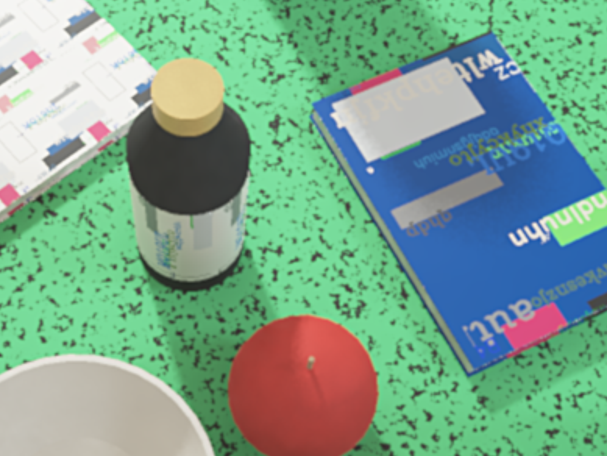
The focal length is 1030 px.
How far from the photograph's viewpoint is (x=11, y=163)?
0.56 meters

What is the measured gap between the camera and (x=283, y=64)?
0.62 m

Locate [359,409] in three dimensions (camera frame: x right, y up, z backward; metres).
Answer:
(0.025, -0.082, -0.467)

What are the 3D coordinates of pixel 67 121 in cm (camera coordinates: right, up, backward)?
(-13.2, 6.0, -57.3)

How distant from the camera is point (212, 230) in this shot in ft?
1.60

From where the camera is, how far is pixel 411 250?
552 millimetres

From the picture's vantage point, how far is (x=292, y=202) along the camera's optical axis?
575 millimetres

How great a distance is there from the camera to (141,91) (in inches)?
23.07

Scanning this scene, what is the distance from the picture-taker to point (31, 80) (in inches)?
22.95

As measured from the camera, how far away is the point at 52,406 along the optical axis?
493 millimetres

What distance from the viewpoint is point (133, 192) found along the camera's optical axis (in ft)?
1.57
